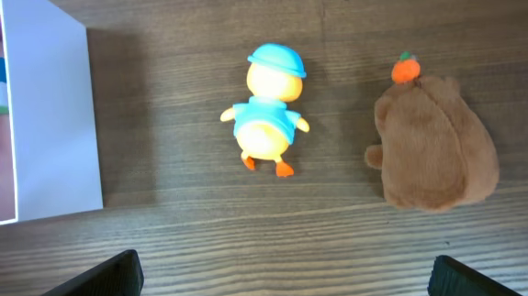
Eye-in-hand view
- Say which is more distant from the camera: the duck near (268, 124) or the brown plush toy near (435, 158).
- Looks like the duck.
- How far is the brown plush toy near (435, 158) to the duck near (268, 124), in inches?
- My estimate is 5.1 inches.
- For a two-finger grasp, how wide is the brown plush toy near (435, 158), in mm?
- Around 98 millimeters across.
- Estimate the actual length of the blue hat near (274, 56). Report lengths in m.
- Around 0.044 meters, longest side.
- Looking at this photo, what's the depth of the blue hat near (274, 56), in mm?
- Looks like 255 millimeters.
